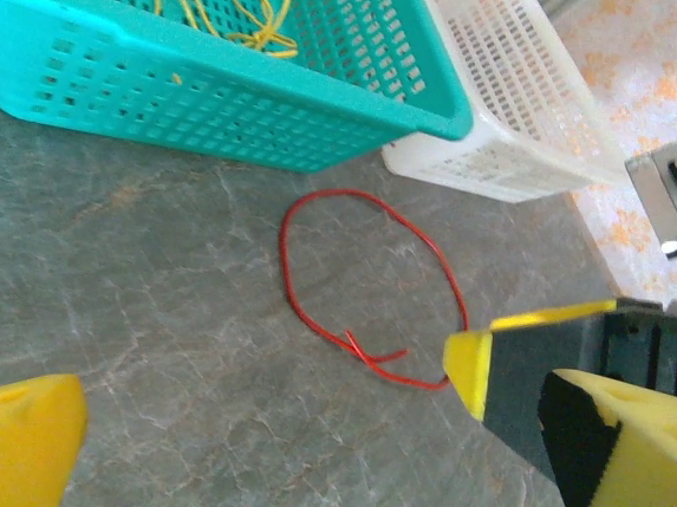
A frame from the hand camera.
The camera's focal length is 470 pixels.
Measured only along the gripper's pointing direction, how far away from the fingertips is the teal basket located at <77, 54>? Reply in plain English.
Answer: For the fingertips to be even with the teal basket located at <77, 54>, the arm must advance 4.2in.
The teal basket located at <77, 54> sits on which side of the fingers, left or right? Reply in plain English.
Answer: To line up with the teal basket located at <77, 54>, the gripper must shift left.
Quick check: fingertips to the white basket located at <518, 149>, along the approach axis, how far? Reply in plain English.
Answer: Along the tool axis, the white basket located at <518, 149> sits beyond the tool tip by 8.8in.
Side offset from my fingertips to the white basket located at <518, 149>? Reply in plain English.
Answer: To line the gripper up with the white basket located at <518, 149>, it needs to move 5.3in to the right.
